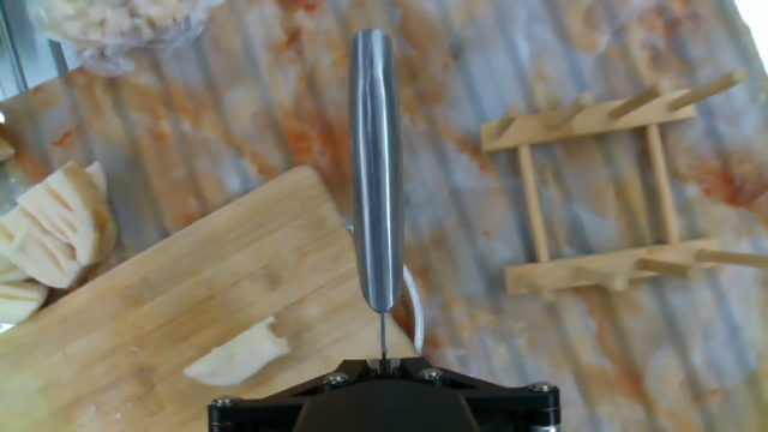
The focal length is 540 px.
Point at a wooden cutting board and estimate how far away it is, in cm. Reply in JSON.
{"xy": [257, 264], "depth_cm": 43.1}
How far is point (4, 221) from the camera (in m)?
0.416
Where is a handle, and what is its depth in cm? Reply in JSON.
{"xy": [375, 108], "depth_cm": 15.5}
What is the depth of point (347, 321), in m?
0.423
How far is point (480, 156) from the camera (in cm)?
43.5
